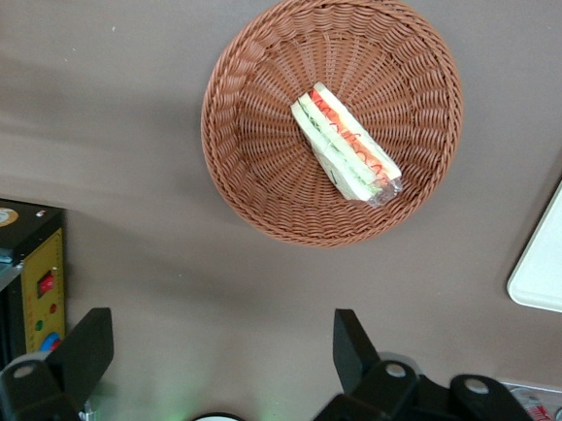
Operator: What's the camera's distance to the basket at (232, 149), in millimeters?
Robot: about 468 mm
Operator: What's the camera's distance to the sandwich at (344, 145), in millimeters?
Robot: about 397 mm
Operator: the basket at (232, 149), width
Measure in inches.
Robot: about 11.5 in
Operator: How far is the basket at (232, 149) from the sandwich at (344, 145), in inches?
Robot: about 5.6 in
